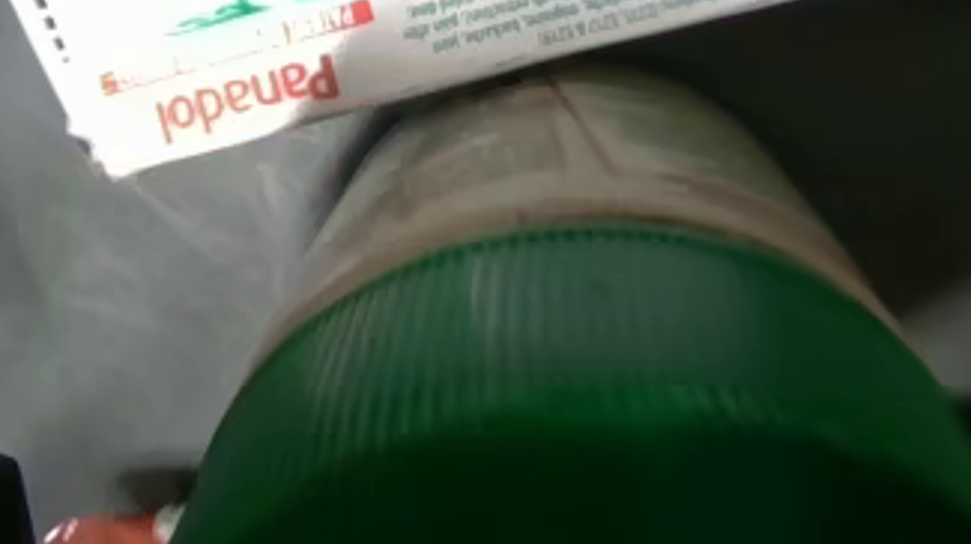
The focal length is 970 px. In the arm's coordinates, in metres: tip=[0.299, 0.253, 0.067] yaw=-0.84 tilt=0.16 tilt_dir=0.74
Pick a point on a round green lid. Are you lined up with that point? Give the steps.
Round green lid: pixel (599, 473)
Spot straight below the gripper: (498, 299)
Error right in the image ≈ 0.006 m
Error up in the image ≈ 0.028 m, after correcting for the viewing angle (in raw pixels, the point is below the landing spot)
Image right, in the arm's axes = (cos(yaw), sin(yaw)) = (cos(-0.84), sin(-0.84)) = (0.667, -0.745)
Image up, in the arm's axes = (-sin(yaw), cos(yaw)) = (0.745, 0.667)
Move = error right × image right + error up × image up = 0.006 × (0.667, -0.745) + 0.028 × (0.745, 0.667) = (0.025, 0.014) m
Goal = tip + move = (0.299, 0.253) + (0.025, 0.014) = (0.324, 0.267) m
Distance to move = √(0.025² + 0.014²) = 0.029 m
Lined up (within 0.02 m)? 0.029 ≥ 0.02, so no
